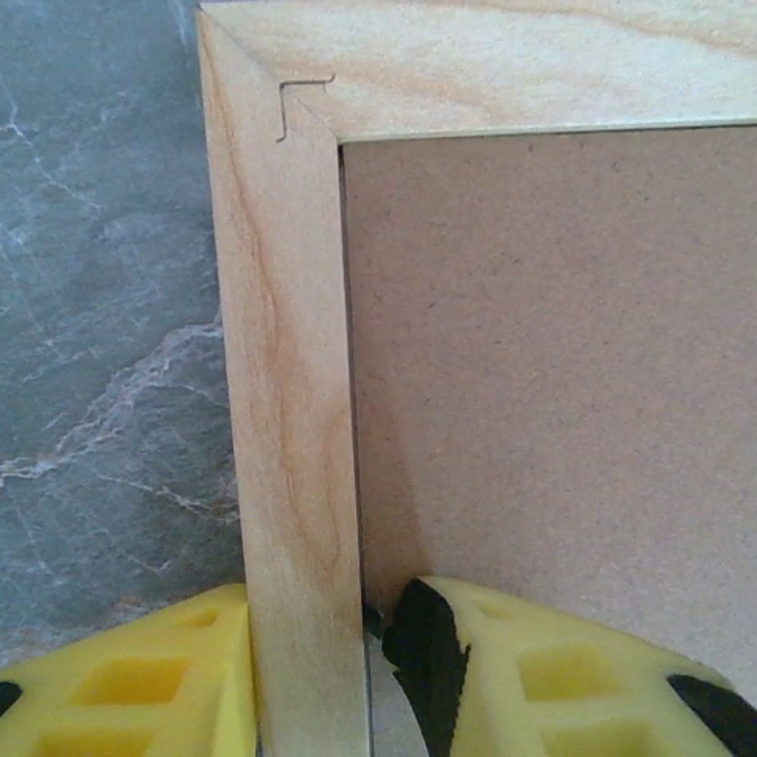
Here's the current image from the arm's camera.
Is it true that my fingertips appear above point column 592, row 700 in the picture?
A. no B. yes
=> B. yes
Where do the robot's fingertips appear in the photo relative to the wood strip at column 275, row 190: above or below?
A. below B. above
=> A. below
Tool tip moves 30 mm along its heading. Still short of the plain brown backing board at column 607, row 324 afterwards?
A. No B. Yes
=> A. No
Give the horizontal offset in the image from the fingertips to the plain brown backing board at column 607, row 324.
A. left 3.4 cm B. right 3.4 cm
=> B. right 3.4 cm
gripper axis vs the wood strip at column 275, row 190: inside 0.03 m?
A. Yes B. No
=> B. No
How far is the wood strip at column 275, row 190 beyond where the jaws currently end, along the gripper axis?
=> 0.6 cm
